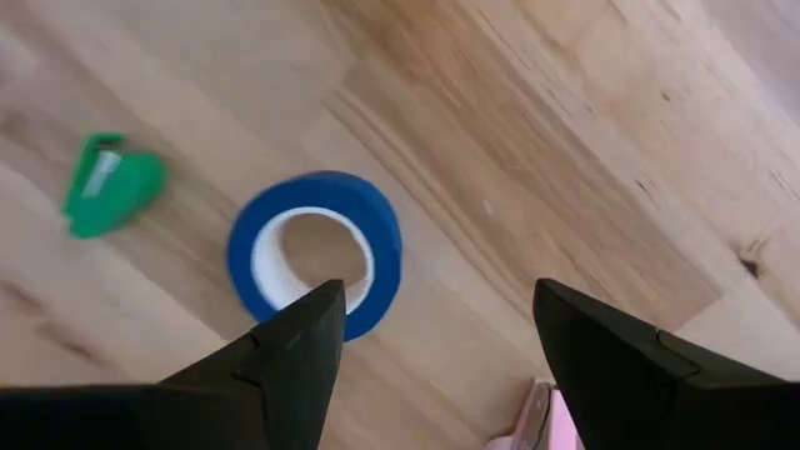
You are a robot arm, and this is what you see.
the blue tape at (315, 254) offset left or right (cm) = 4.9 left
